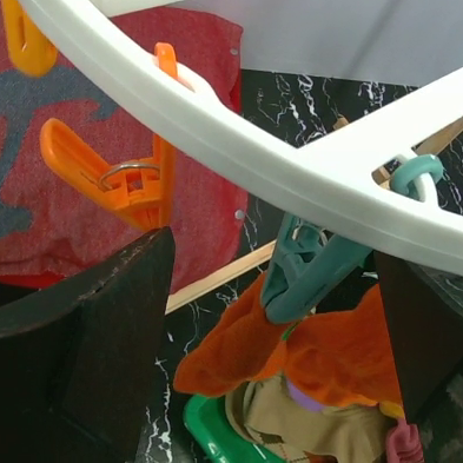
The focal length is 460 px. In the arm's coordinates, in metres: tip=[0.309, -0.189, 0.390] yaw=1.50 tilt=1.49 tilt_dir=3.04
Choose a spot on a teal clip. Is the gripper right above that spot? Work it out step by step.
Teal clip: at (306, 269)
Spot straight below the gripper: (277, 244)
Error right in the image ≈ 0.004 m
Error up in the image ≈ -0.015 m
Image right, in the arm's axes = (cos(yaw), sin(yaw)) = (cos(1.50), sin(1.50)) = (0.071, 0.997)
Image up, in the arm's axes = (-sin(yaw), cos(yaw)) = (-0.997, 0.071)
Move = error right · image right + error up · image up = 0.004 · (0.071, 0.997) + (-0.015) · (-0.997, 0.071) = (0.015, 0.003) m
Goal = tip + move = (0.309, -0.189) + (0.015, 0.003) = (0.324, -0.186) m
Length of the move = √(0.015² + 0.003²) = 0.015 m
Lined up (within 0.02 m)? 0.015 < 0.02, so yes
